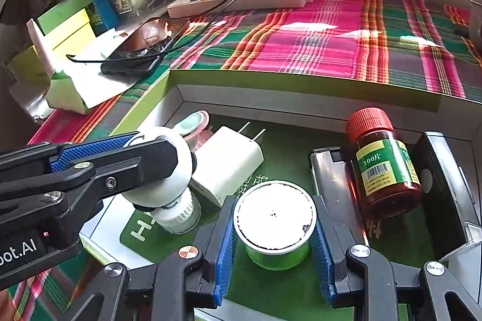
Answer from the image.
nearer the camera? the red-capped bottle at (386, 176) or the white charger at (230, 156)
red-capped bottle
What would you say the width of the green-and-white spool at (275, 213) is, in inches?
1.3
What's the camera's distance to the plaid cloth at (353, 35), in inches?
10.2
